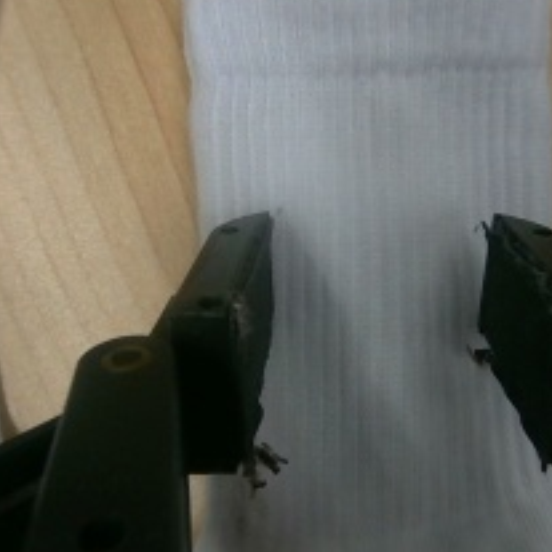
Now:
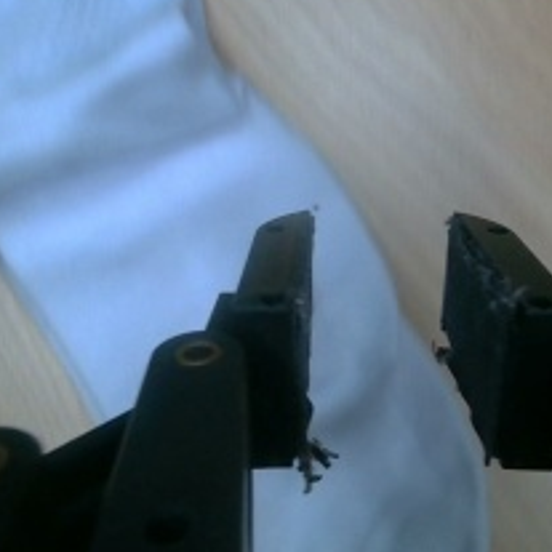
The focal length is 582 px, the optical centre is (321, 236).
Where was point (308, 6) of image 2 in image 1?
[141, 181]
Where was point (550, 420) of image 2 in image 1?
on the gripper
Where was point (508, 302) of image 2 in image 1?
on the gripper
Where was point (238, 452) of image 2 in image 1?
on the gripper
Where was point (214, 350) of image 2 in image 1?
on the gripper
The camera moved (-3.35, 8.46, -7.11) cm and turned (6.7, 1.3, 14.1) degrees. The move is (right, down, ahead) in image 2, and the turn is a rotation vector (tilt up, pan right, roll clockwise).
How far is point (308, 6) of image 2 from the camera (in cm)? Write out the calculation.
Match in image 1: (141, 181)
Lens distortion: small
With the camera's turn undone = (141, 181) rotated by (-6.7, -1.3, -14.1) degrees = (127, 296)
Shift in y = 296 - 6 = 290 px
Pixels from centre = 296 - 236 = 60 px
Depth = (focal length * move down - pixels from centre * move ahead) / shift = (582 * 8.46 - 60 * (-7.11)) / 290 = (4923.72 - (-426.6)) / 290 = 5350.32 / 290 = 18.4 cm
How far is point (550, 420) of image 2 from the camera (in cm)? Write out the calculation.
Match in image 1: it moves with the camera, so can't triangulate
Depth ≈ 7.6 cm
